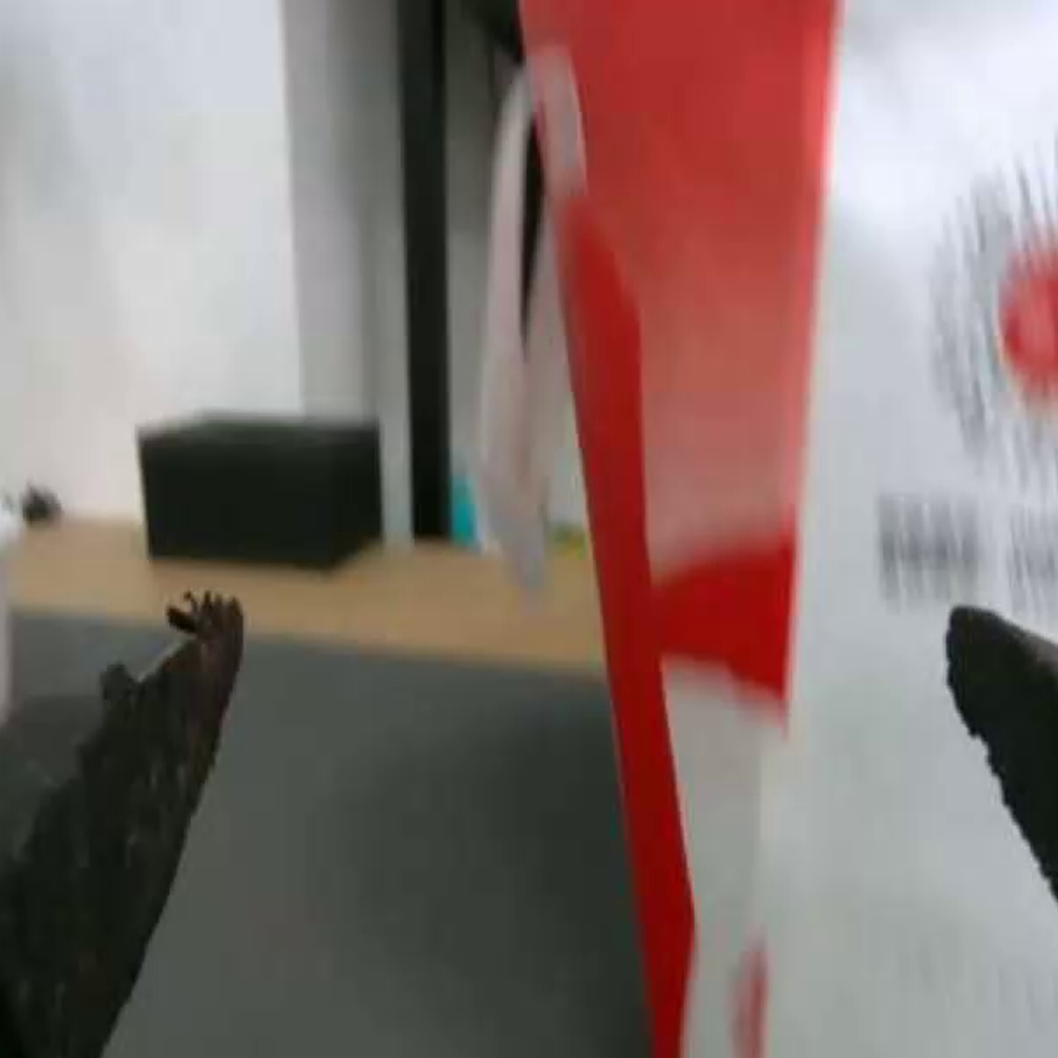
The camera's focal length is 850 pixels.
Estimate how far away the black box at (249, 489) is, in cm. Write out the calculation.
Real size ≈ 22.8 cm
Opposite edges: (141, 485), (381, 496)
Apparent size = √((381 − 141)² + (496 − 485)²) = 240 px
Distance from the camera = focal length × real size ÷ apparent size = 850 × 22.8 ÷ 240 = 80.8 cm
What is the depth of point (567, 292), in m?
0.238
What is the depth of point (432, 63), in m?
0.895
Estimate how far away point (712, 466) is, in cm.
20.1
